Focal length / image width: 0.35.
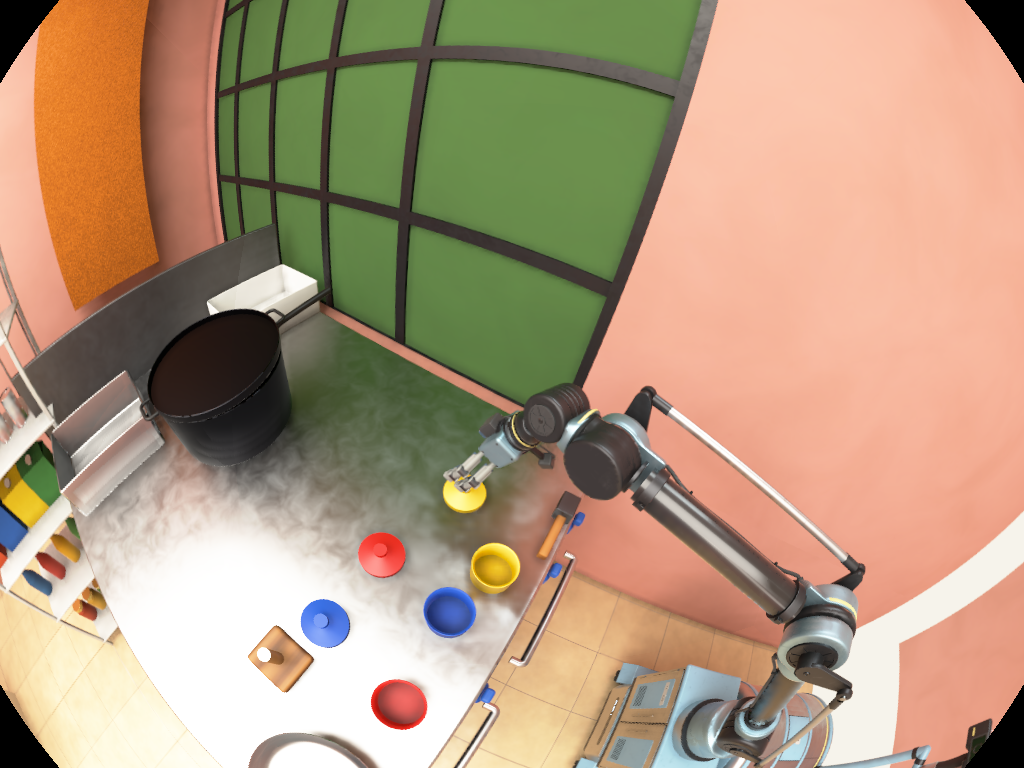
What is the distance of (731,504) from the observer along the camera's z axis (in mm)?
904

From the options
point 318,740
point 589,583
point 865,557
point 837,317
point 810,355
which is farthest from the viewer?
point 589,583

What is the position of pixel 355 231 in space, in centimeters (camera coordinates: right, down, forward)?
(-51.3, -50.0, 102.3)

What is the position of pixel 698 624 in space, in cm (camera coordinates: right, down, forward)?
(93.6, 120.7, 134.0)

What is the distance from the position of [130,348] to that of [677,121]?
1614mm

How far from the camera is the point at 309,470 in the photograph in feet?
2.42

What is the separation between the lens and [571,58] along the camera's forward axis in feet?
1.65

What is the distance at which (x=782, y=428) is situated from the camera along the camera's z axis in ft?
2.33

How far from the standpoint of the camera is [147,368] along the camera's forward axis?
0.77 meters

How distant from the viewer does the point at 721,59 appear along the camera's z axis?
37.7 cm

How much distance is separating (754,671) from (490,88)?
2.58 meters

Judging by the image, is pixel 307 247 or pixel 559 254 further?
pixel 307 247

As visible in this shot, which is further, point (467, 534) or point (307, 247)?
point (307, 247)

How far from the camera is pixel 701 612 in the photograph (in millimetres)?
1286

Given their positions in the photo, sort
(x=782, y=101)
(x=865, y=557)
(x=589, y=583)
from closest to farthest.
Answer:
(x=782, y=101)
(x=865, y=557)
(x=589, y=583)

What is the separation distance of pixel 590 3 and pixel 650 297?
0.67 meters

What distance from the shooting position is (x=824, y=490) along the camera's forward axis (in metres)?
0.72

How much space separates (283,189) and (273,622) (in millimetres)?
1420

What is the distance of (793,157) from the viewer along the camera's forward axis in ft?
1.38

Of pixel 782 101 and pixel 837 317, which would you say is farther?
pixel 837 317

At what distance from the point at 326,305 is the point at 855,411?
176.8cm

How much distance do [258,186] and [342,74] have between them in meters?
0.72

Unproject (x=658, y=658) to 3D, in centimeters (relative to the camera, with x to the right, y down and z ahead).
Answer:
(67.2, 125.9, 120.5)
